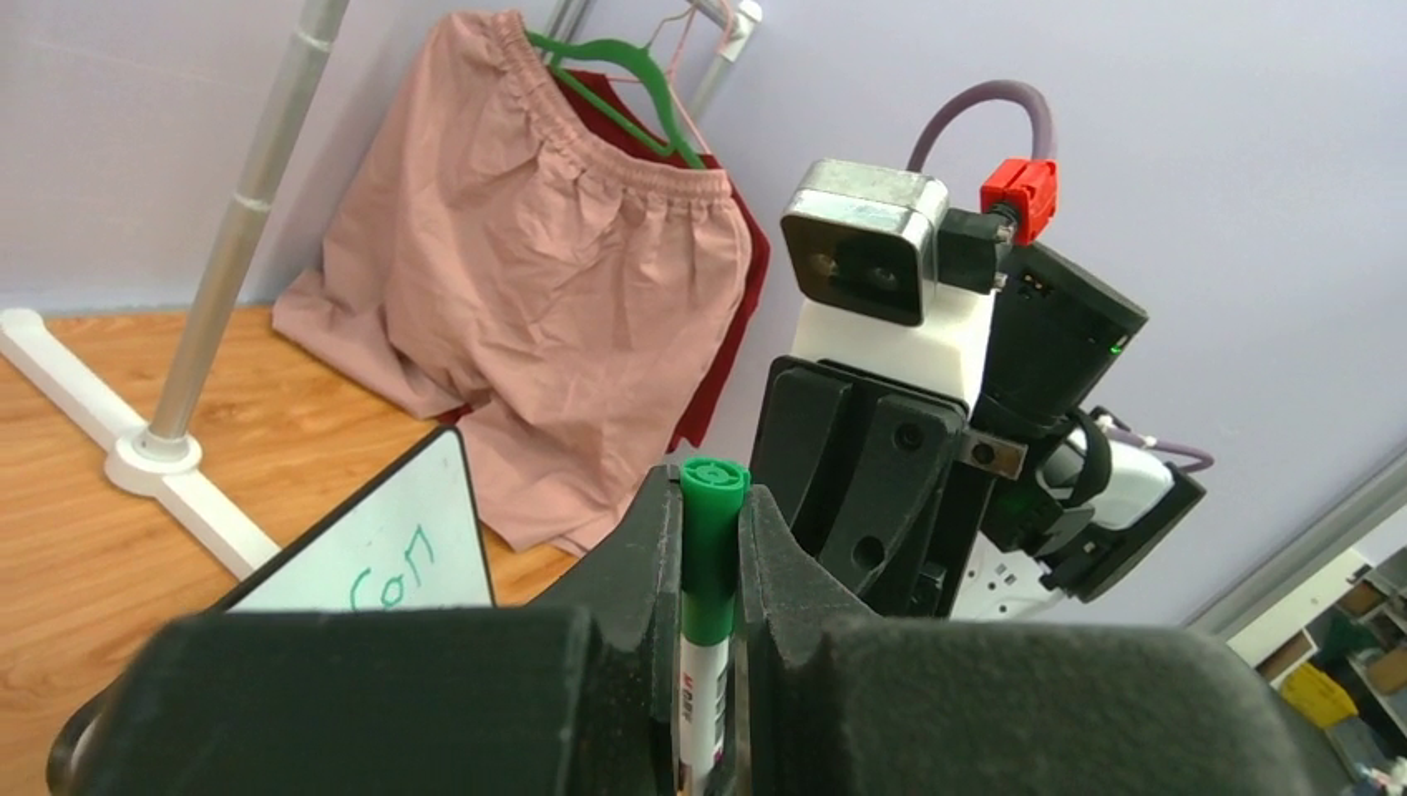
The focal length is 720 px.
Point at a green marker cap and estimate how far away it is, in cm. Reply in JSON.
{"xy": [715, 480], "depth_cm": 12.7}
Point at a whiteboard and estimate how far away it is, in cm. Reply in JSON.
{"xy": [389, 556], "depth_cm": 43.9}
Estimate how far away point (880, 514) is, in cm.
19.1
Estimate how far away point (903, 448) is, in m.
0.194
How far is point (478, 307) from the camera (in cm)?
76.8
